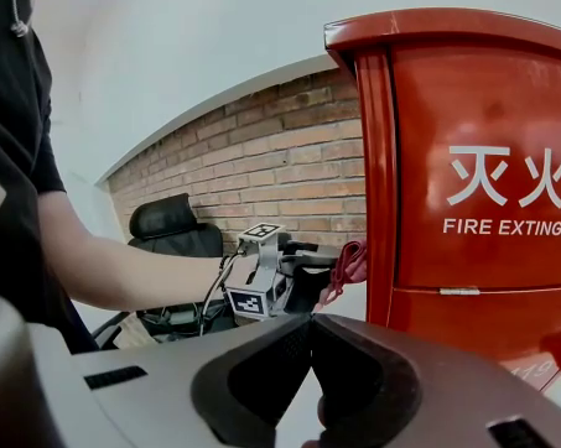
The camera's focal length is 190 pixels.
which one is more distant pixel (x=439, y=166) or the cloth at (x=348, y=262) cloth at (x=348, y=262)
Pixel (x=217, y=234) or pixel (x=296, y=211): which one is farther away from the camera? pixel (x=217, y=234)
closer to camera: pixel (x=304, y=212) or pixel (x=245, y=240)? pixel (x=245, y=240)
For this image, determine the depth of pixel (x=202, y=267). (in centimetres) Number only. 29
Depth of pixel (x=151, y=173) from the viewer, in centimetres? Number only. 105
Say how far pixel (x=245, y=240) is from the cloth at (x=348, y=262). (in centimetres) Number only. 17
